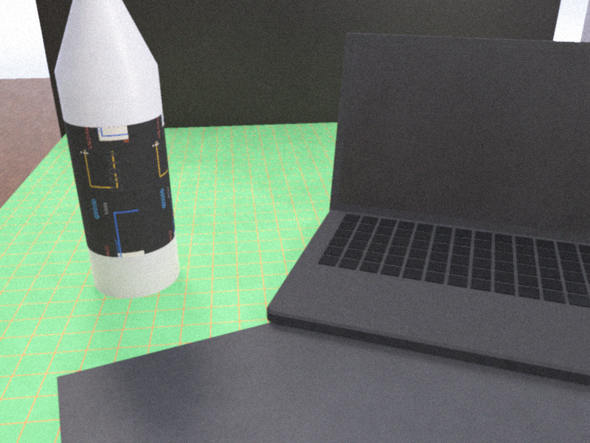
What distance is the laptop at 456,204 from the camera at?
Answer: 56.7 cm
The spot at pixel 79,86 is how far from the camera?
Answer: 39.9 cm
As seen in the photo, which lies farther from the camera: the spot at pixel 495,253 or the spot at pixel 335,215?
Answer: The spot at pixel 335,215
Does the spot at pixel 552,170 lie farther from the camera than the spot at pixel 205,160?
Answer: No
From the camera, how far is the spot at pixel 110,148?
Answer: 41.8 cm
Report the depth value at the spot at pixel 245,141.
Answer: 87.0 cm
